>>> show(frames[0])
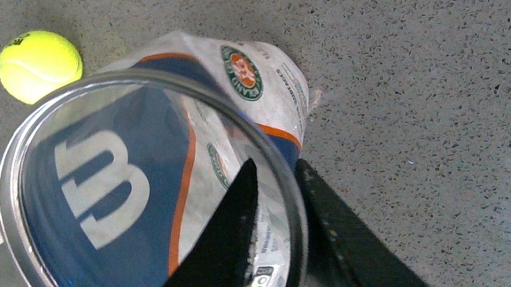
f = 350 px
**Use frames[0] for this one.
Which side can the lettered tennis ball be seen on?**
left

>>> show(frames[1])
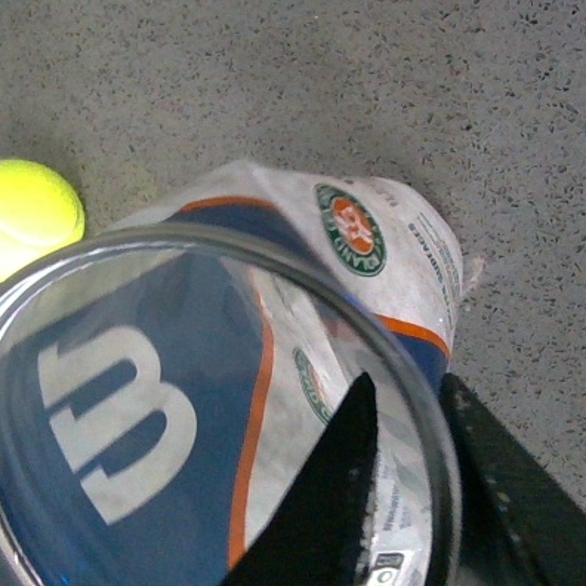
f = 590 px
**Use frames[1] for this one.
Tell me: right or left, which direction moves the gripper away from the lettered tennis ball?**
right

